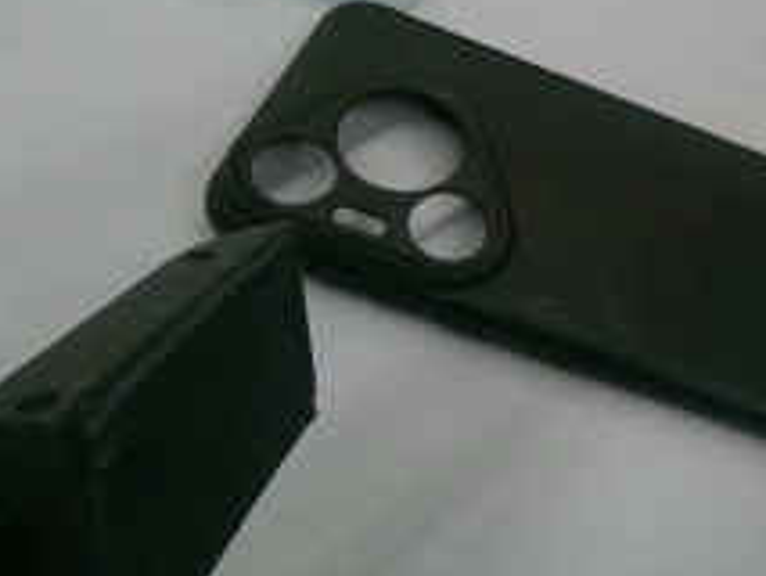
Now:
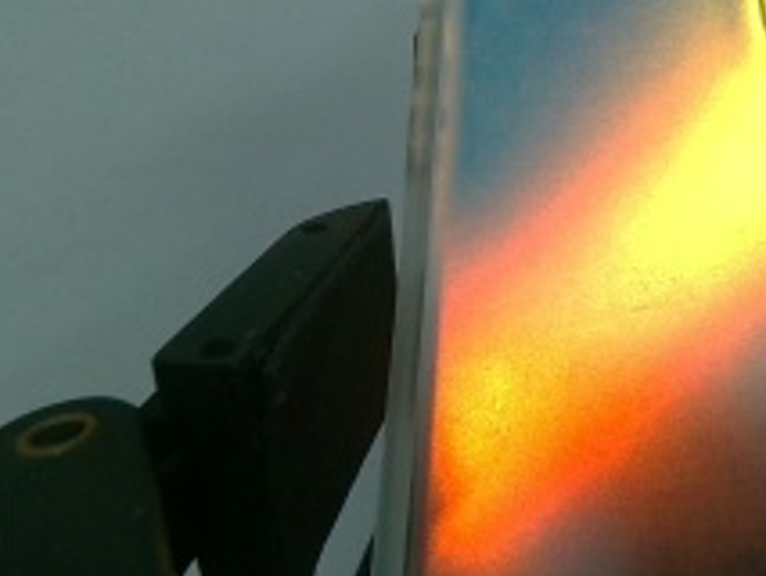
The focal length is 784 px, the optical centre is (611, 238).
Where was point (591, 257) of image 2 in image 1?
out of view
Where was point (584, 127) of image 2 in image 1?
out of view
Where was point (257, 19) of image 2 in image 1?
out of view
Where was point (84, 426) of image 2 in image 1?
on the gripper
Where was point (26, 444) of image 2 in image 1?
on the gripper
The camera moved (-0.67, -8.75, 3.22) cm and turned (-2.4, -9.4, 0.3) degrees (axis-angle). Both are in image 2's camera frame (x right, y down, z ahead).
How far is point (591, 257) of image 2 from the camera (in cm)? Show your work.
In image 1: out of view, so can't triangulate
Depth by eye ≈ 8.5 cm
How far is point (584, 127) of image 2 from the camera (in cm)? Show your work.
In image 1: out of view, so can't triangulate
Depth by eye ≈ 9.0 cm
